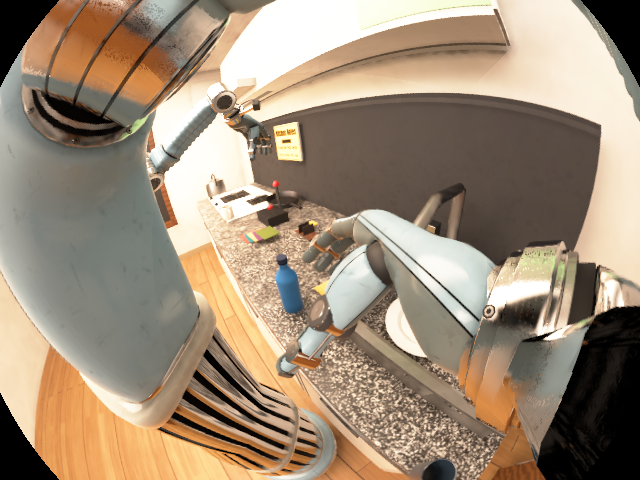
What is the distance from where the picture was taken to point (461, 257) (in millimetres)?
60

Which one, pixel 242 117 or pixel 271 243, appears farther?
pixel 271 243

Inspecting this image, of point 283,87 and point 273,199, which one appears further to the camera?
point 273,199

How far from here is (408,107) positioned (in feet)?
2.275

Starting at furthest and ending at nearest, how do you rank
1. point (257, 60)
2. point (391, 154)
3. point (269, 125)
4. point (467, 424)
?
point (269, 125) > point (257, 60) > point (391, 154) > point (467, 424)

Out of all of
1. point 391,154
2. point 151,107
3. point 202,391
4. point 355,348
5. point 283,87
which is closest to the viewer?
point 151,107

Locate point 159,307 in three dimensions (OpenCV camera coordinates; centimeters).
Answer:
(-15.0, 6.3, 15.4)

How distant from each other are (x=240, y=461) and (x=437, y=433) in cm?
44.1

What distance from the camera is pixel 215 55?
1601 millimetres

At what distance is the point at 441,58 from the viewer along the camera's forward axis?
529 mm

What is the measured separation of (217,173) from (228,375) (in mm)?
3000

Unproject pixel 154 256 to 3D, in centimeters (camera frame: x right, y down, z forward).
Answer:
(-15.1, 1.5, 15.4)

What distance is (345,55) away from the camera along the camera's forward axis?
677 millimetres

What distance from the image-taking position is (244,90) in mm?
1215

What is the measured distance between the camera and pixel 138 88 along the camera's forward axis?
4.9 centimetres

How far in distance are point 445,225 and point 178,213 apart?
10.111 ft

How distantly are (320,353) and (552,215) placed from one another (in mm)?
815

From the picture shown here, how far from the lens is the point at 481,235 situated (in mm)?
658

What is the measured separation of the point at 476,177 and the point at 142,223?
874 mm

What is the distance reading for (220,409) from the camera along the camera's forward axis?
226 millimetres

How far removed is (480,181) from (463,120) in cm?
22.5

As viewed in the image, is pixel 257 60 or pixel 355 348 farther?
pixel 257 60

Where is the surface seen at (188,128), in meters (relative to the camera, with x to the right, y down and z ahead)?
(-0.323, -0.274, 0.405)
